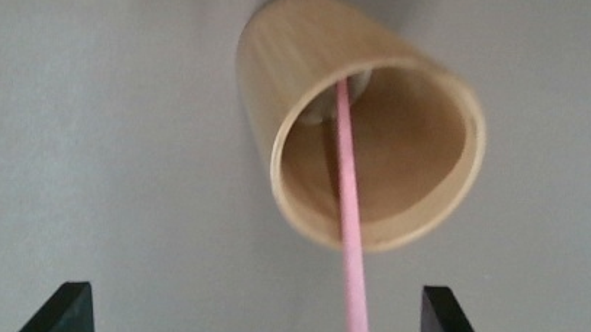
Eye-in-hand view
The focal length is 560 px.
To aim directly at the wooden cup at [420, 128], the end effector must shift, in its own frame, up.
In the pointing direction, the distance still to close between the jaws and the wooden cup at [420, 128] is 0.101 meters.
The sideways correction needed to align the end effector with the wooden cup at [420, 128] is 0.068 meters to the right.
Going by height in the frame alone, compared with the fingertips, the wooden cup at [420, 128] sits higher.
